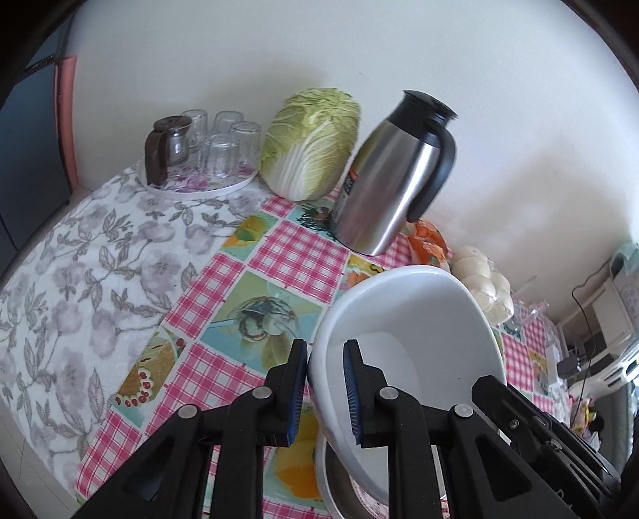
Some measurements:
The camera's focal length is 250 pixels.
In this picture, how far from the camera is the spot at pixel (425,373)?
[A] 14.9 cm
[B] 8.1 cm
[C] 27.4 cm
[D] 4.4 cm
[A]
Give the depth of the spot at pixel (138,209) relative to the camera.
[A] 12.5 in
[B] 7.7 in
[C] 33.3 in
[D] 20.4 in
[A]
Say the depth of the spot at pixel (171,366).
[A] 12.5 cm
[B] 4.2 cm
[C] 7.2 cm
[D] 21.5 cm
[D]
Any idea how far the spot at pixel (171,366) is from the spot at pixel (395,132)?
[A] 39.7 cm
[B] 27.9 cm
[A]
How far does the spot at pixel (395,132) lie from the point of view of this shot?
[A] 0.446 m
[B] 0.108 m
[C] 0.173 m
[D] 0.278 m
[D]
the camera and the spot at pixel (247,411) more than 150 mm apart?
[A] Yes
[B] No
[B]
